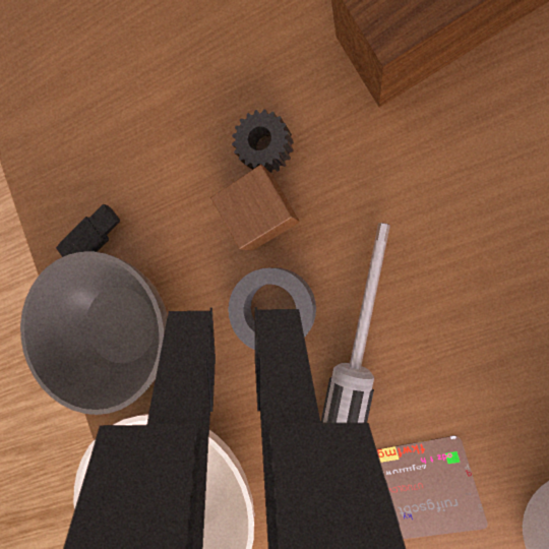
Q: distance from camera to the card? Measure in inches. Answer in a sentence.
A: The depth of the card is 10.7 inches.
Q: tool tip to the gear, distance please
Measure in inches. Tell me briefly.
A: Straight-line range from the fingertips to the gear: 6.3 inches.
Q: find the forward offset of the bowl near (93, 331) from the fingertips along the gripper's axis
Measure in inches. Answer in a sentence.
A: The forward offset of the bowl near (93, 331) from the gripper's fingertips along the gripper's axis is 5.0 inches.
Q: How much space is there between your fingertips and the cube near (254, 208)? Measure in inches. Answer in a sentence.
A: The cube near (254, 208) is located 4.5 inches from the end effector's fingertips.
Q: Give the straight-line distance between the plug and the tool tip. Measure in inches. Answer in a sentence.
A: The straight-line distance between the gripper tips and the plug is 7.4 inches.
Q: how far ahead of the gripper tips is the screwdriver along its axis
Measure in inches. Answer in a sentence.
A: Along the gripper's pointing direction, the screwdriver lies ahead of the fingertips by 2.4 inches.
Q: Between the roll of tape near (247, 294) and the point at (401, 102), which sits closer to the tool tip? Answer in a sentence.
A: Weighing the roll of tape against the point at (401, 102), the one closer to the hand is the roll of tape.
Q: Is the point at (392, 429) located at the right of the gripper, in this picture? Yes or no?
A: Yes
